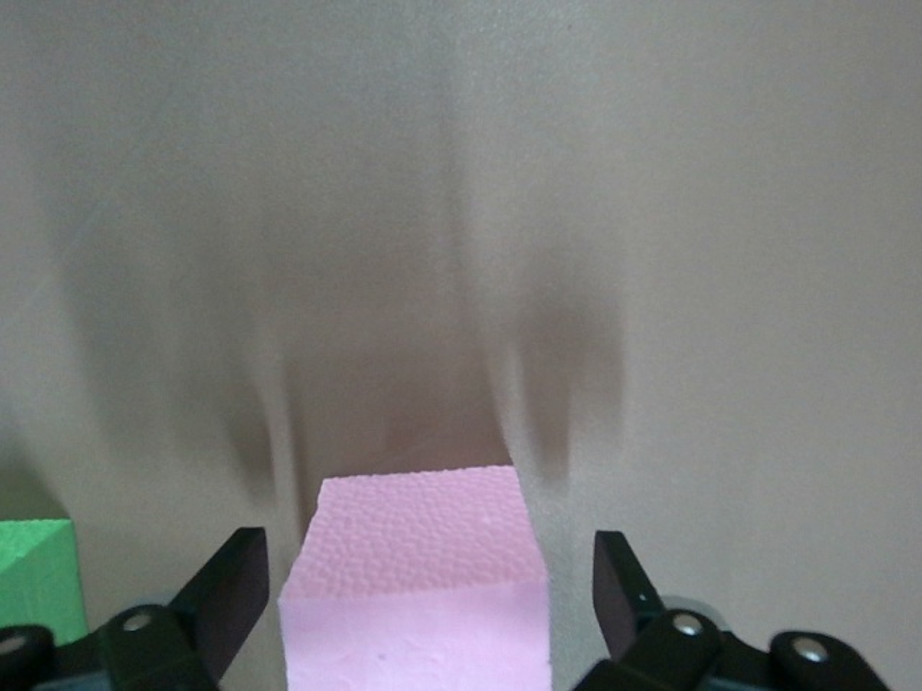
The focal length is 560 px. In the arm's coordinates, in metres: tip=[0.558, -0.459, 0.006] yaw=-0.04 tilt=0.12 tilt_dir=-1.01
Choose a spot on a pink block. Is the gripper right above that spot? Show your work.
Pink block: at (414, 590)
Going straight down, the gripper lands at: (430, 562)
Error right in the image ≈ -0.003 m
Error up in the image ≈ 0.022 m, after correcting for the viewing angle (in raw pixels, the point is below the landing spot)
Image right, in the arm's axes = (cos(yaw), sin(yaw)) = (cos(-0.04), sin(-0.04)) = (0.999, -0.040)
Image up, in the arm's axes = (-sin(yaw), cos(yaw)) = (0.040, 0.999)
Move = error right × image right + error up × image up = -0.003 × (0.999, -0.040) + 0.022 × (0.040, 0.999) = (-0.002, 0.022) m
Goal = tip + move = (0.558, -0.459) + (-0.002, 0.022) = (0.556, -0.437) m
Length of the move = √((-0.002)² + 0.022²) = 0.022 m
Lined up (within 0.02 m)? 0.022 ≥ 0.02, so no
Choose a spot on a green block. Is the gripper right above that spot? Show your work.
Green block: at (39, 567)
Going straight down, the gripper lands at: (430, 562)
Error right in the image ≈ -0.111 m
Error up in the image ≈ 0.004 m
Image right, in the arm's axes = (cos(yaw), sin(yaw)) = (cos(-0.04), sin(-0.04)) = (0.999, -0.040)
Image up, in the arm's axes = (-sin(yaw), cos(yaw)) = (0.040, 0.999)
Move = error right × image right + error up × image up = -0.111 × (0.999, -0.040) + 0.004 × (0.040, 0.999) = (-0.111, 0.008) m
Goal = tip + move = (0.558, -0.459) + (-0.111, 0.008) = (0.447, -0.451) m
Length of the move = √((-0.111)² + 0.008²) = 0.111 m
Lined up (within 0.02 m)? 0.111 ≥ 0.02, so no
